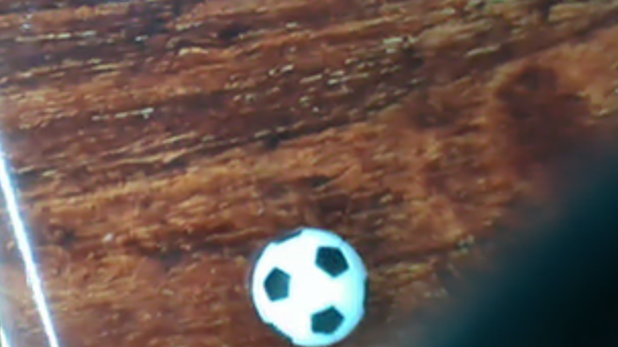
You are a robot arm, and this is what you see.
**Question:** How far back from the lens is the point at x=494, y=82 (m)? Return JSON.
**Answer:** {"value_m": 0.319}

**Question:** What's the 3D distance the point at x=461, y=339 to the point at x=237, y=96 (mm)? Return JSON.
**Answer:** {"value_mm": 109}

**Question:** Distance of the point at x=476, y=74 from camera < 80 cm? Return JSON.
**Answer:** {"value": true}

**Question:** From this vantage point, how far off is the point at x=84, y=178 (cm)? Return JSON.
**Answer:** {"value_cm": 29.8}

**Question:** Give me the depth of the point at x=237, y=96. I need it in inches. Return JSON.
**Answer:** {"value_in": 12.1}

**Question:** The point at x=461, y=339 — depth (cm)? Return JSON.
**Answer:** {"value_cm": 31.1}

